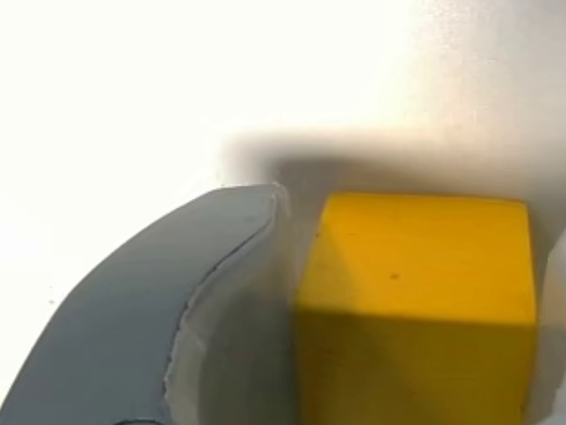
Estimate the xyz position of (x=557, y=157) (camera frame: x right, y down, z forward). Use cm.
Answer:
(5.3, -1.0, 13.8)

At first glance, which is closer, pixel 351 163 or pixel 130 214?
pixel 351 163

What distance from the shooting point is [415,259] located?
126mm

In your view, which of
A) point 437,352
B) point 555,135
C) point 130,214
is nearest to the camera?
point 437,352

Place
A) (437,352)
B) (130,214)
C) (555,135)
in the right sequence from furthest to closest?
(130,214), (555,135), (437,352)

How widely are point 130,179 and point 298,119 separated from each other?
1.71 inches

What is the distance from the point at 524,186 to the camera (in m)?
0.14

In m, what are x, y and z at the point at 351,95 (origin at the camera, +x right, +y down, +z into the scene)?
(0.013, -0.023, 0.141)

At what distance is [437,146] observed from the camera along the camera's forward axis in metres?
0.14

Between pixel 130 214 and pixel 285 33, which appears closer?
pixel 285 33

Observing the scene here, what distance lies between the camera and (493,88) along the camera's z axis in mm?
134

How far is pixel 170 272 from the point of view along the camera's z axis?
0.10 metres

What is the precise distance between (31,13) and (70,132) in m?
0.03

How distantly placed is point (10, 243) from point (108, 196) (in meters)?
0.04

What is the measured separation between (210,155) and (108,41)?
3.1cm

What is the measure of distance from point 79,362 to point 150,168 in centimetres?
8.3

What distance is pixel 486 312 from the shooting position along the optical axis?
111 millimetres

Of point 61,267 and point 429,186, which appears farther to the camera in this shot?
point 61,267

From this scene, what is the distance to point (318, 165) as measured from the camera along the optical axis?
151mm

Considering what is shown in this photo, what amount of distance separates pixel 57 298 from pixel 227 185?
6.5 centimetres

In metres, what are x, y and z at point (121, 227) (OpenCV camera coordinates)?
(-0.039, 0.004, 0.173)

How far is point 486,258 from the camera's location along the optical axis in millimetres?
125

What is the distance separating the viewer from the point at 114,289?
95mm
